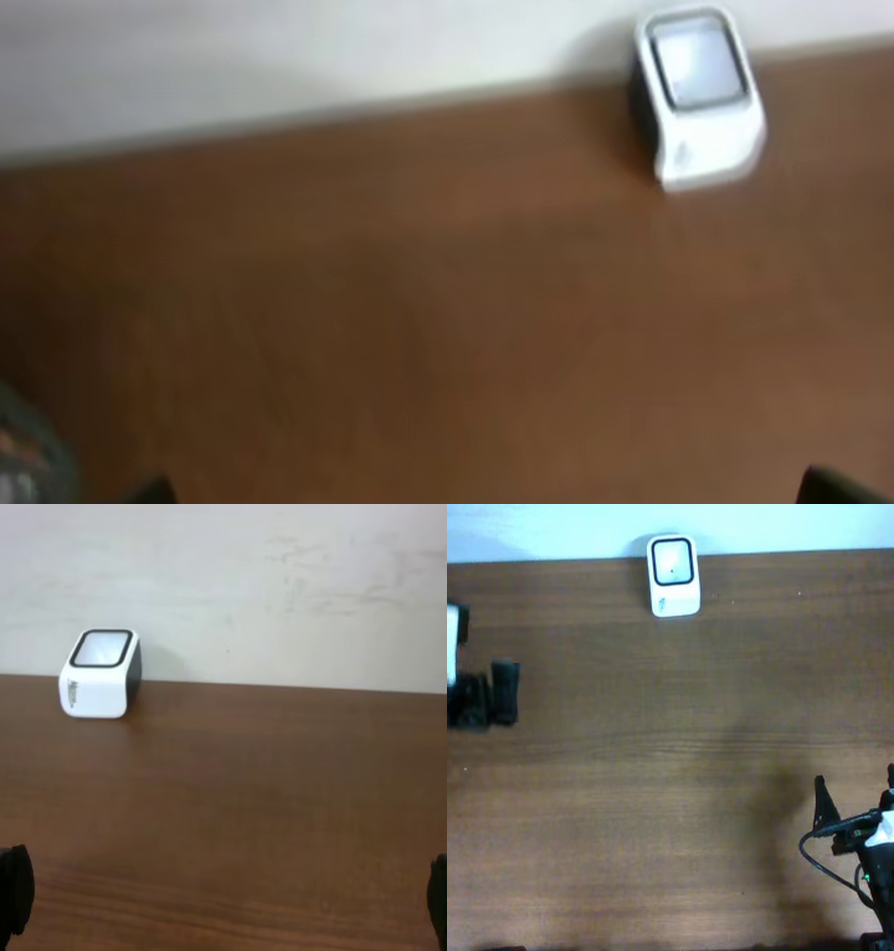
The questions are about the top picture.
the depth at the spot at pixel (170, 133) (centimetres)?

61.7

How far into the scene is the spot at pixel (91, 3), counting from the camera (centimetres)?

49.9

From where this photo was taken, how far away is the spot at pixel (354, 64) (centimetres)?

57.6

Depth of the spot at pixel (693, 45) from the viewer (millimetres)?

518

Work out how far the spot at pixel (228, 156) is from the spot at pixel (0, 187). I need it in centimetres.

20.7

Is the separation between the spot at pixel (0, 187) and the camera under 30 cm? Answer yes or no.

No.

